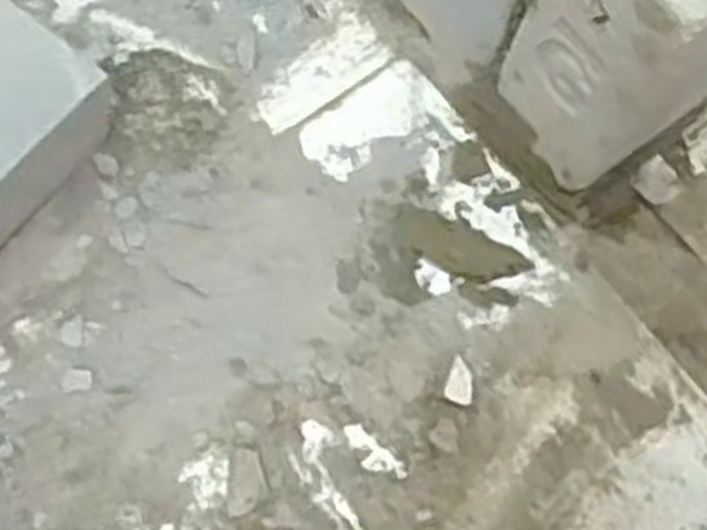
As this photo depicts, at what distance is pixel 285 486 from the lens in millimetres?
574

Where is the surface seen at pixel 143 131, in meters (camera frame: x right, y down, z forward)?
(-0.117, -0.075, 0.624)

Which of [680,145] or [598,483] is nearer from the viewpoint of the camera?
[598,483]

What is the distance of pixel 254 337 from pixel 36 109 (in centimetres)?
16.1

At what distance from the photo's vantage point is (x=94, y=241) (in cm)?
60.5

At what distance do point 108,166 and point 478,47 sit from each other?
21.1 centimetres

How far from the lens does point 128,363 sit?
1.929 feet

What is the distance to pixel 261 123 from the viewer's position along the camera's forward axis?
632 millimetres

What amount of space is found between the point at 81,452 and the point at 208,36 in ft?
0.80

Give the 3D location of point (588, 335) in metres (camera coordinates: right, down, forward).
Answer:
(0.126, 0.037, 0.609)

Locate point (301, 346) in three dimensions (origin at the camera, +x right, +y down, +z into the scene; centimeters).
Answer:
(-2.7, 4.2, 59.1)

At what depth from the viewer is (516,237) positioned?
0.62 metres

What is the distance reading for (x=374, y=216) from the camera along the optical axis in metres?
0.61

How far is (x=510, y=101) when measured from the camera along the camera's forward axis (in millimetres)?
605

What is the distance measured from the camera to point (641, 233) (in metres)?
0.63

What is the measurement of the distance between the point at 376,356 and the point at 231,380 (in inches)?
2.99

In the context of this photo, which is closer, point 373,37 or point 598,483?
point 598,483

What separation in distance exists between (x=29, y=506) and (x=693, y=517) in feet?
1.10

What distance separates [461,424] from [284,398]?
9.2cm

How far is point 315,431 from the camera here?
1.920ft
